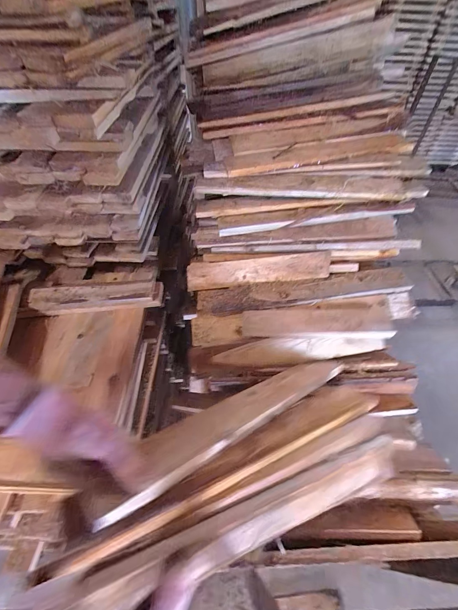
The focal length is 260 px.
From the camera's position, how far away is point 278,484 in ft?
1.134

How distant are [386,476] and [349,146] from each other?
2.504 feet

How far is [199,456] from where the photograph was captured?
30.5 cm

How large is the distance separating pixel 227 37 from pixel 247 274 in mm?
671

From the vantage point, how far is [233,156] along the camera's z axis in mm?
644

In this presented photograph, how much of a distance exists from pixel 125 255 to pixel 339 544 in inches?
29.78

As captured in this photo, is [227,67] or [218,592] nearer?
[227,67]

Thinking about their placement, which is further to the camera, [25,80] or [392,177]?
[392,177]

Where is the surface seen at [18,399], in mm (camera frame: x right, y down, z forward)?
(-220, 98, 282)

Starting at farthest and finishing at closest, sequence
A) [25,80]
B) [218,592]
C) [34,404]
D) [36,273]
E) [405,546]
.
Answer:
[218,592], [36,273], [405,546], [25,80], [34,404]

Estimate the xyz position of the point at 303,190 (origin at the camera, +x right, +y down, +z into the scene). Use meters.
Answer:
(0.185, -0.288, 0.633)

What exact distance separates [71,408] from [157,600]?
0.185 meters

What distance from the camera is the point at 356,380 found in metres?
0.637

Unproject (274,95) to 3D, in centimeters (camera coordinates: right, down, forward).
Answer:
(12.7, -59.0, 70.2)

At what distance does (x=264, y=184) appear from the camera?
25.69 inches

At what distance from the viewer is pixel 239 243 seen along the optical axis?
0.658 meters

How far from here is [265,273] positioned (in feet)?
2.111

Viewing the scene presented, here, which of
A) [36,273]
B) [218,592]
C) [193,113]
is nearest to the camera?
[36,273]

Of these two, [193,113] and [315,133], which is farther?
[193,113]

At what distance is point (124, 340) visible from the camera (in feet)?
1.819

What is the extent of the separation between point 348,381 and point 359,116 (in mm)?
680

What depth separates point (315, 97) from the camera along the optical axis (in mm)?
699

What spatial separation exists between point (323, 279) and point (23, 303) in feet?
2.282
